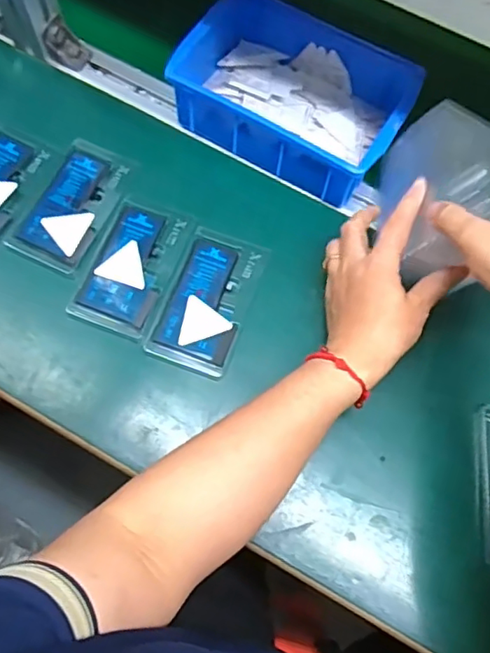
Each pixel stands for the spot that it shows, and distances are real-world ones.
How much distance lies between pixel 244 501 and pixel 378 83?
1.324 feet

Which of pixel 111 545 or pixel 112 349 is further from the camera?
pixel 112 349

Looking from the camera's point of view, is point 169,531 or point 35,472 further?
point 35,472

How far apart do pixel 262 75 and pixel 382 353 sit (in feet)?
0.987

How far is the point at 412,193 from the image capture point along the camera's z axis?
441 mm

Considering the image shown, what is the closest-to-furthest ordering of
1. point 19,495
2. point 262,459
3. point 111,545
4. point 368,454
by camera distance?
point 111,545, point 262,459, point 368,454, point 19,495

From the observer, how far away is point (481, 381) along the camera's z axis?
0.494m

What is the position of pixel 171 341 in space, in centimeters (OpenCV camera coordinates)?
(-6.2, 1.3, 47.3)

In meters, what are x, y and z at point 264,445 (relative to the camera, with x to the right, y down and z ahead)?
(0.014, 0.085, 0.396)

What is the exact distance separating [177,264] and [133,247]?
42 mm

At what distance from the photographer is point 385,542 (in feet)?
1.403

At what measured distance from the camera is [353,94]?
0.558 metres

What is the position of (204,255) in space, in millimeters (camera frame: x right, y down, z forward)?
(-36, -62, 501)

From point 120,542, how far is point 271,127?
1.163 feet

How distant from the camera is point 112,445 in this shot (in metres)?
0.446

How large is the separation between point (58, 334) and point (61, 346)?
0.011 m

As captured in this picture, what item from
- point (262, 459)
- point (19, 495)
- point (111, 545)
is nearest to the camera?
point (111, 545)

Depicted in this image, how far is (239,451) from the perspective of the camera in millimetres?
392

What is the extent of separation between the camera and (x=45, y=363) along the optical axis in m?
0.466

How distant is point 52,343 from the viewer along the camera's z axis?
1.539ft

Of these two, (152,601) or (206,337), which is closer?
(152,601)

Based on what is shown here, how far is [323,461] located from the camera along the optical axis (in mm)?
448

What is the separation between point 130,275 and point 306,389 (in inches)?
7.48
